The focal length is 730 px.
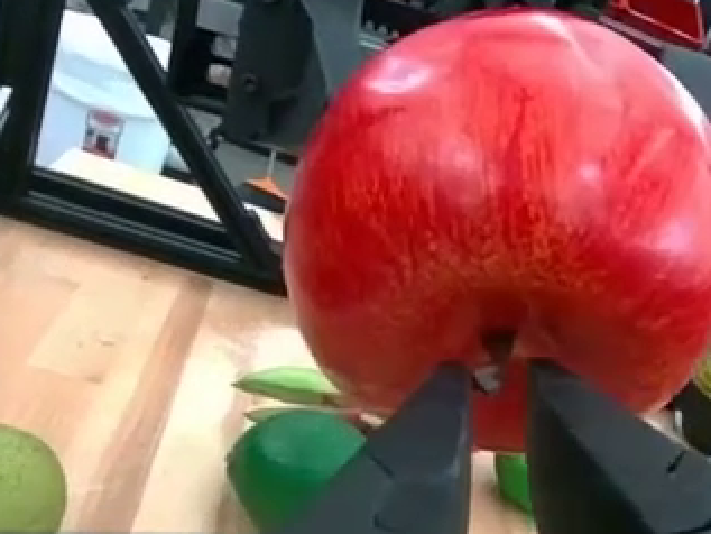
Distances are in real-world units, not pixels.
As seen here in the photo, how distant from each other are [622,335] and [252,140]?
0.130m

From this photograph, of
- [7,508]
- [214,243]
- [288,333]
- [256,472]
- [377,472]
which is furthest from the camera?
[214,243]

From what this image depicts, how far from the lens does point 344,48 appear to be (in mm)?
170

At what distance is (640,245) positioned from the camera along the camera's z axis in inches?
4.17

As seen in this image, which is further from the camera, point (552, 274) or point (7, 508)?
point (7, 508)

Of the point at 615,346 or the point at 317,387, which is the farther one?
the point at 317,387

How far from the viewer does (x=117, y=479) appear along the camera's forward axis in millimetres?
408

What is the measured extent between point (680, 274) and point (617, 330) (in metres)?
0.013

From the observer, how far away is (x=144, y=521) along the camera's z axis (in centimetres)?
39.0

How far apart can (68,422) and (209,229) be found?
0.262 metres

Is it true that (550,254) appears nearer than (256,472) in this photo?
Yes

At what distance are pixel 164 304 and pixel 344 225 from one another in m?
0.485

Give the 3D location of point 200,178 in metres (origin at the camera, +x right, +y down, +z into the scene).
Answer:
(-0.123, -0.072, 0.599)

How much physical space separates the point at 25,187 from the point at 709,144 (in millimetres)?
595

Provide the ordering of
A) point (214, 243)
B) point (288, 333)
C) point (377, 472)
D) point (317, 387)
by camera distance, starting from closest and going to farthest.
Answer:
point (377, 472)
point (317, 387)
point (288, 333)
point (214, 243)

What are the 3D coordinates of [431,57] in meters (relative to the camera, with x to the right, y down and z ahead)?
(0.013, -0.034, 0.117)

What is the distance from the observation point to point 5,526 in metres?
0.294

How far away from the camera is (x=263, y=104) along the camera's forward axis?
19.9 centimetres

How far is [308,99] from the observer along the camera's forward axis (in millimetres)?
186

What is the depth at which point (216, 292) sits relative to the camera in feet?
2.035

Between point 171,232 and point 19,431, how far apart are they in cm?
35.0

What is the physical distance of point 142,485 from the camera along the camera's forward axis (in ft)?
1.346

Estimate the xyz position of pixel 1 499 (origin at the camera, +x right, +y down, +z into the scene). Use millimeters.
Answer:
(-138, 91, 296)
